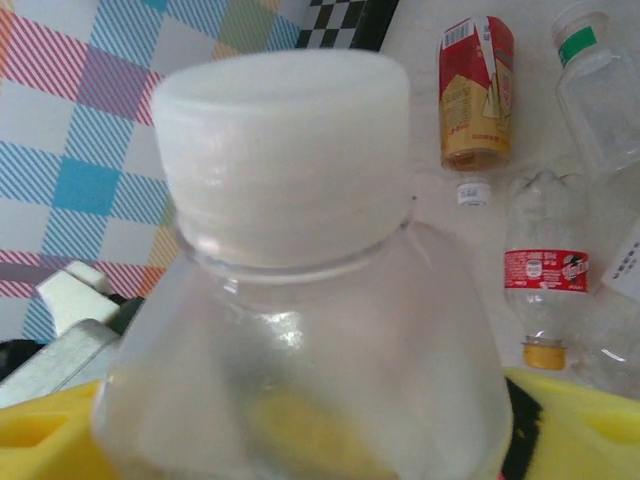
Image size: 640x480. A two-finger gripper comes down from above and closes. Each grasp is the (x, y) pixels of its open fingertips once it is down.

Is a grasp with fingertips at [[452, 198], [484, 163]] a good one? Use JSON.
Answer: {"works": false, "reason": "slips"}

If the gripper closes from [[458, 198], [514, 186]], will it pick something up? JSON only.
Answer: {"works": true}

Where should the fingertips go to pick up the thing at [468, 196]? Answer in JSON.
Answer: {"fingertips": [[457, 210], [516, 189]]}

